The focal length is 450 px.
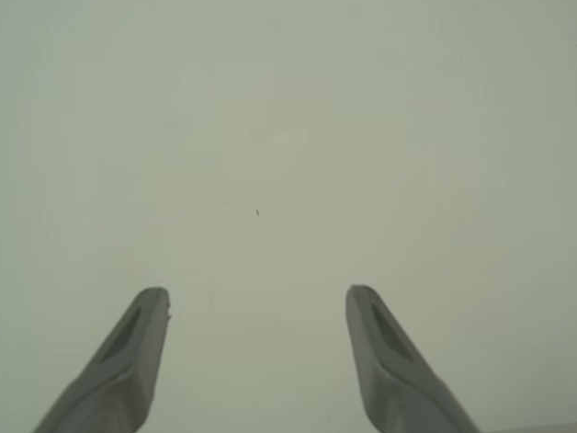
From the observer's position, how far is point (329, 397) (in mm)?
614

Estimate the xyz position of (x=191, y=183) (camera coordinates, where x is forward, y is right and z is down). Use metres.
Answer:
(0.624, -0.133, -0.044)

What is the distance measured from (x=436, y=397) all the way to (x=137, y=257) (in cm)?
62.0

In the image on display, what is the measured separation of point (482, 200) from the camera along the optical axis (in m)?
0.57

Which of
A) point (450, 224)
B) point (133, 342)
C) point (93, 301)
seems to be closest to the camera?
point (133, 342)

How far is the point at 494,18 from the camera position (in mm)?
555

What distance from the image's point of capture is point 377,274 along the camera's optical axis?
1.947 feet

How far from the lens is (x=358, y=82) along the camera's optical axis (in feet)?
1.92

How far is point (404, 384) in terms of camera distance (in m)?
0.08

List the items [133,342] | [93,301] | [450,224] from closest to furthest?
[133,342], [450,224], [93,301]

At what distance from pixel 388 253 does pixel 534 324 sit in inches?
8.14

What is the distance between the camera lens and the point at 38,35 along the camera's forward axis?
63.5 centimetres

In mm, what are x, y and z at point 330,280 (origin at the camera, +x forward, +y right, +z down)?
(605, 56, 87)

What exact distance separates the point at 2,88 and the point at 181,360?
464 mm

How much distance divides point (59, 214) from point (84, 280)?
10.3cm

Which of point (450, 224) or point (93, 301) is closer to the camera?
point (450, 224)

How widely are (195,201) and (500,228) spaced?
1.302ft

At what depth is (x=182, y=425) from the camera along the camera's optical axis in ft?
2.14

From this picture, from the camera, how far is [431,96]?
0.57m

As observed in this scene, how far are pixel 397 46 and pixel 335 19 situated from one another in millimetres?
81

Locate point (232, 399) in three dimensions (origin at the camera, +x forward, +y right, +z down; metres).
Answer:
(0.638, -0.084, 0.273)
